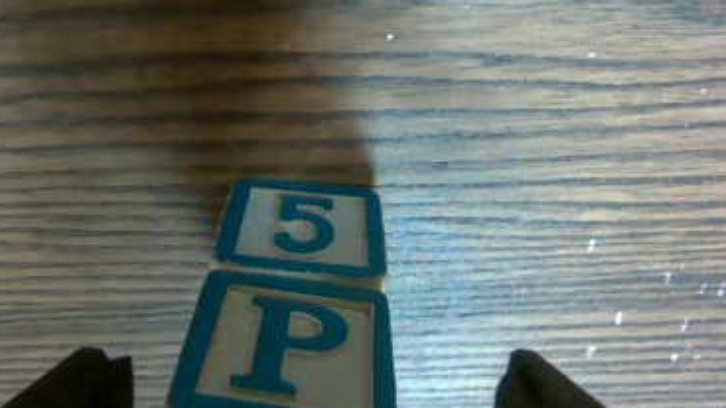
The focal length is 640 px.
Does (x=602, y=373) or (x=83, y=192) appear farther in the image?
(x=602, y=373)

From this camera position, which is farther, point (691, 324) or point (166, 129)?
point (691, 324)

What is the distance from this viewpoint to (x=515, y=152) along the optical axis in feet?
0.434

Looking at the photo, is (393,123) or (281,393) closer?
(281,393)

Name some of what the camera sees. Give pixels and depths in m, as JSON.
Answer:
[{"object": "tabletop", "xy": [646, 40], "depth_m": 0.122}, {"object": "tower", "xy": [281, 357], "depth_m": 0.085}]

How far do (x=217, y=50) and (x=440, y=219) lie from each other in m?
0.058

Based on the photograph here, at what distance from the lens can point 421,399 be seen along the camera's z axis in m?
0.166

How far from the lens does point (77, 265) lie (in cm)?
13.8

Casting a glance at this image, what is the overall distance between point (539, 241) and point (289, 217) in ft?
0.197

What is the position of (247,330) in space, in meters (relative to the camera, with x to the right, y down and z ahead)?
(-0.016, 0.017, 0.088)

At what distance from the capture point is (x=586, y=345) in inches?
6.31

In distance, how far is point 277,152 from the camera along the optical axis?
128 mm

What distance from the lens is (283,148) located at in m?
0.127

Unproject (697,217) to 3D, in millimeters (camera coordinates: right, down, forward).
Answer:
(70, 3, 144)

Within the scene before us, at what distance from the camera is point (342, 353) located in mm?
87

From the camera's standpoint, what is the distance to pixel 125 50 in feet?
0.374

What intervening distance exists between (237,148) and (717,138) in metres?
0.095
